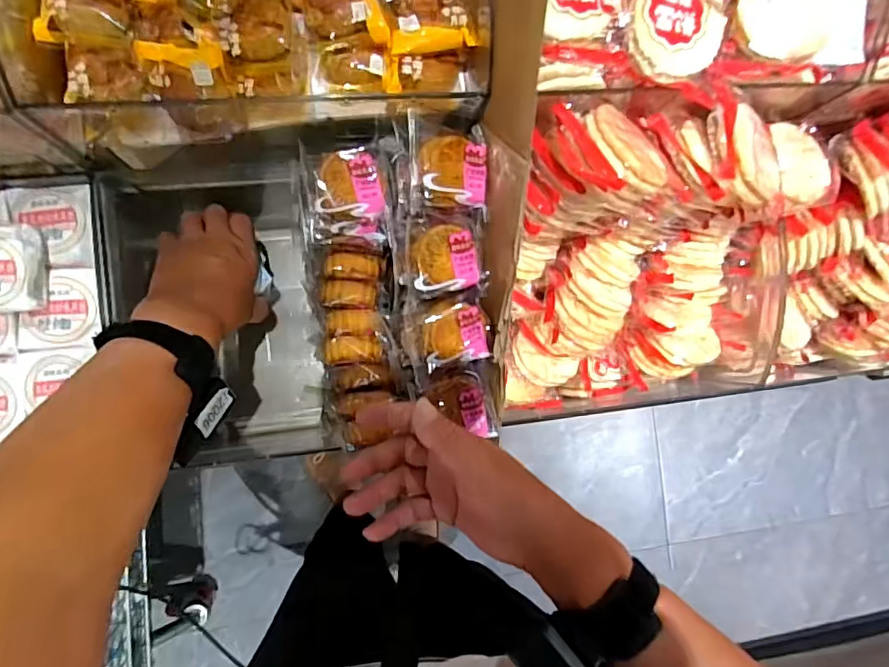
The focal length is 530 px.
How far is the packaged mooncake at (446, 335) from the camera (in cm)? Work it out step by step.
Edge pixels: (402, 334), (490, 334)
Real size ≈ 7.1 cm
Size in the image = 490 − 402 = 88 px
Depth = focal length × real size / size in the image = 530 × 7.1 / 88 = 42.8 cm
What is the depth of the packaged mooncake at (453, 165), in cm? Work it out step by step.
Edge pixels: (443, 125), (443, 211)
Real size ≈ 6.3 cm
Size in the image = 211 − 125 = 86 px
Depth = focal length × real size / size in the image = 530 × 6.3 / 86 = 38.8 cm
